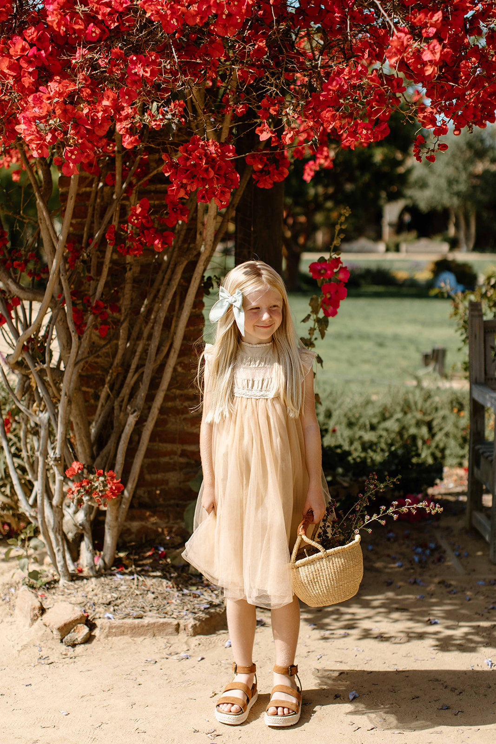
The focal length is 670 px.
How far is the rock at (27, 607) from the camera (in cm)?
303.7
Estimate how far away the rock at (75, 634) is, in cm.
292.6
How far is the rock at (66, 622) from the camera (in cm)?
295.1
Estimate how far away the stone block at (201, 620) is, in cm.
305.7
